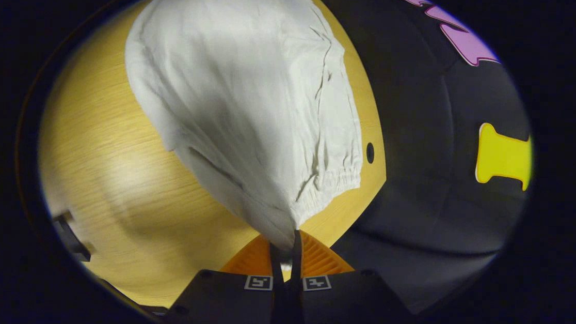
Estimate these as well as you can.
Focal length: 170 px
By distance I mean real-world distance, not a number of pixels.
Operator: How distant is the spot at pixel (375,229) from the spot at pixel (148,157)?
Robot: It's about 693 mm.
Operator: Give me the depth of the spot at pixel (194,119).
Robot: Estimated at 114 mm.
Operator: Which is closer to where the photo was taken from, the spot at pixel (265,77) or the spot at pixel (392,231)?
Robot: The spot at pixel (265,77) is in front.
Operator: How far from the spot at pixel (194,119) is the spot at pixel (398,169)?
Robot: 538 mm
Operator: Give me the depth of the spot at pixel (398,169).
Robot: It's roughly 439 mm from the lens.
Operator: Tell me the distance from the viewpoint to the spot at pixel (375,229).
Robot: Approximately 527 mm.
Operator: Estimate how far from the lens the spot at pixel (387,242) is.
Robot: I'd say 453 mm.
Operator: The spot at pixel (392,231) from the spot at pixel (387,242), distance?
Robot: About 50 mm.
